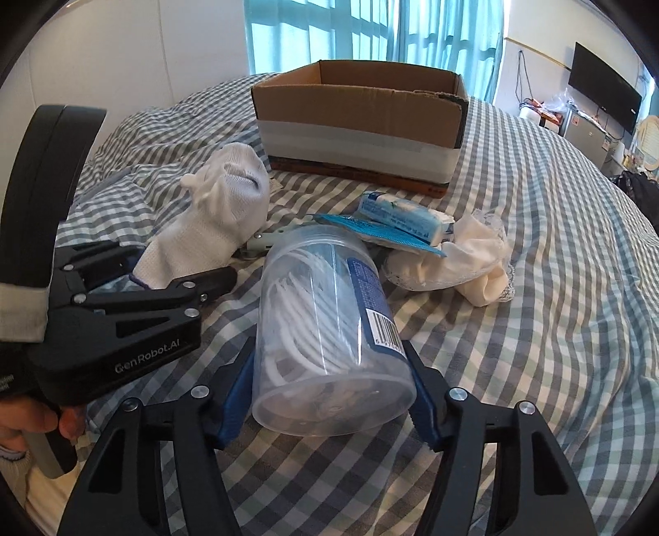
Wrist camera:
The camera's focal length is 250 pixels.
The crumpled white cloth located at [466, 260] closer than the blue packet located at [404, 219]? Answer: yep
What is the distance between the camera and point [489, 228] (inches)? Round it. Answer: 6
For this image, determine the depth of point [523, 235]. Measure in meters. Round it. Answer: 0.18
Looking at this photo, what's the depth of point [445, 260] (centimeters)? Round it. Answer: 14
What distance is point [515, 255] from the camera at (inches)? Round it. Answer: 7
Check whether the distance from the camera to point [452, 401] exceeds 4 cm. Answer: yep
